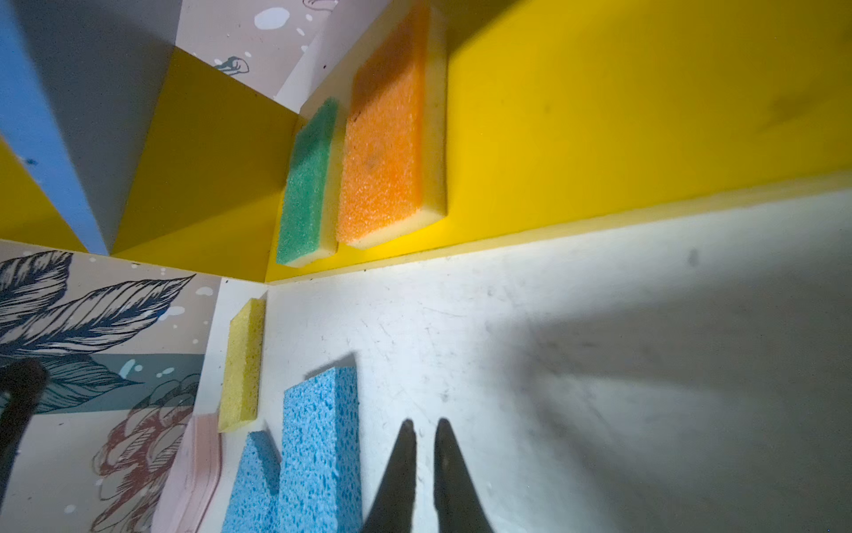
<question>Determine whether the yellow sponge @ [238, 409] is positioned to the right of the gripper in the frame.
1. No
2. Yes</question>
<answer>1</answer>
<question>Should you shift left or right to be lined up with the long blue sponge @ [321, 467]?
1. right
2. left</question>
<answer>2</answer>
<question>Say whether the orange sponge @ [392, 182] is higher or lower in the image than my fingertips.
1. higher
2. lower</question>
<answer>1</answer>
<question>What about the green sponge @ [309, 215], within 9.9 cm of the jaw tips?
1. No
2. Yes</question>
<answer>1</answer>
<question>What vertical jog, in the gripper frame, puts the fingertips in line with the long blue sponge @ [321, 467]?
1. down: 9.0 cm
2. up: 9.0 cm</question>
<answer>1</answer>
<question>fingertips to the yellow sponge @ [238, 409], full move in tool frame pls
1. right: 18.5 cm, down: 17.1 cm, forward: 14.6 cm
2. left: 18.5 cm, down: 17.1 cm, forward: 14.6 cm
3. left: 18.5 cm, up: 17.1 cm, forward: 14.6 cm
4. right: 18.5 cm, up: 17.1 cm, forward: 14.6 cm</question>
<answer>2</answer>
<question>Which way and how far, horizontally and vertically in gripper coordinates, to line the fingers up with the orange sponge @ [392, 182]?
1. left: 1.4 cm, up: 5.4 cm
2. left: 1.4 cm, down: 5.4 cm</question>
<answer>1</answer>
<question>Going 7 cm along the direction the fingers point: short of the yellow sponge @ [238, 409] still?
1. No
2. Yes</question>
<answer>2</answer>
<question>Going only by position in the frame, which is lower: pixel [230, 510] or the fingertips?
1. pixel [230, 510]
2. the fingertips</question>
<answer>1</answer>
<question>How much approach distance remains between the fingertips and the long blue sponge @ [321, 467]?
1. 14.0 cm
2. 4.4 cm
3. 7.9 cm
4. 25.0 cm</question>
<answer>2</answer>
